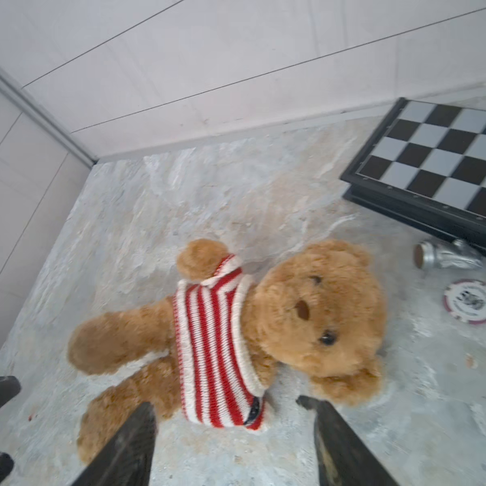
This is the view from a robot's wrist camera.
(1) Camera-to-teddy bear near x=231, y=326 range, in centimetres?
Solution: ~26.6 cm
(2) Looking down the gripper's axis, how far ahead of the tips is the red-and-white striped knitted sweater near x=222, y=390, in centimetres?
Solution: ~11.7 cm
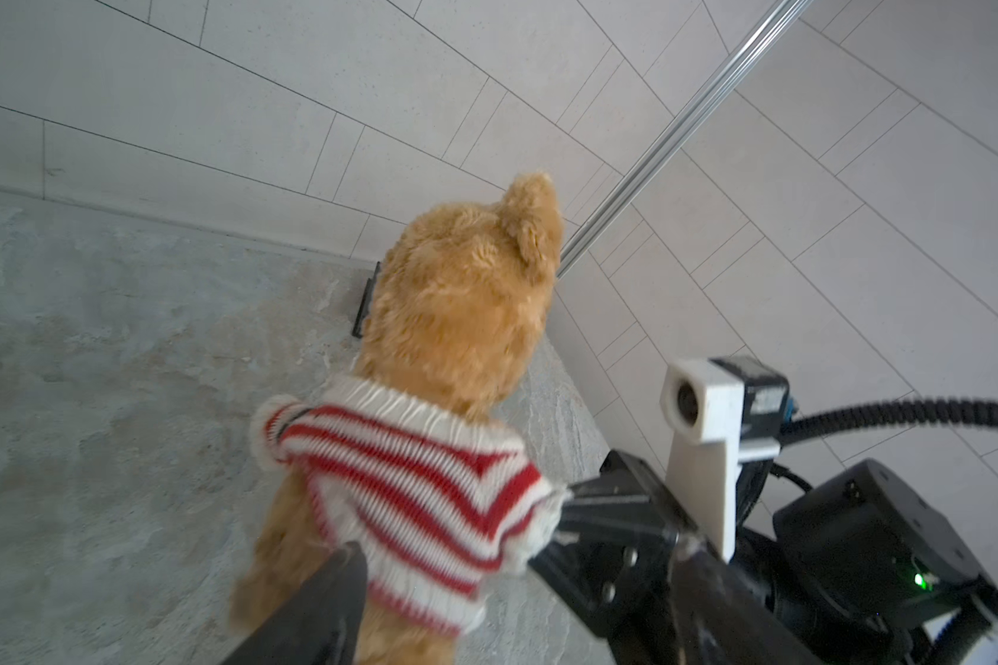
(3) Camera-to-red-and-white striped sweater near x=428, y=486 range, in centimetres?
Solution: ~16.1 cm
